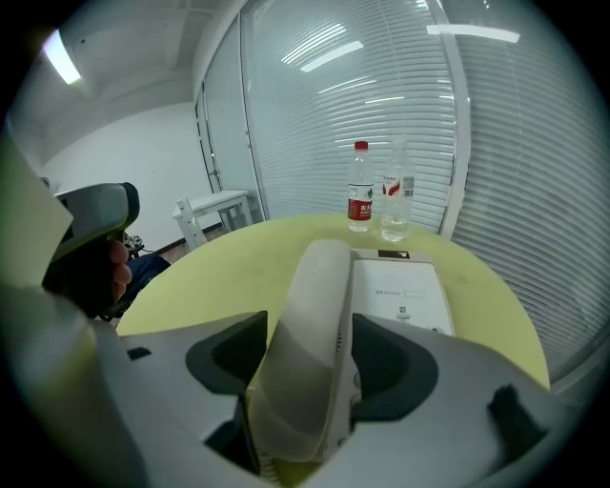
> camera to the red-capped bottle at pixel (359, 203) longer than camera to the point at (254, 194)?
No.
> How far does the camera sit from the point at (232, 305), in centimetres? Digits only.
20.7
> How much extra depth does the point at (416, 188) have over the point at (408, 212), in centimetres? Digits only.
8.5
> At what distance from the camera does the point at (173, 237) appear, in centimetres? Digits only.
222.6
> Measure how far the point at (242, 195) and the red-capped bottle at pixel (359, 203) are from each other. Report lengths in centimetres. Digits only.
105.8
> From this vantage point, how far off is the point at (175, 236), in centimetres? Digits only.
224.5
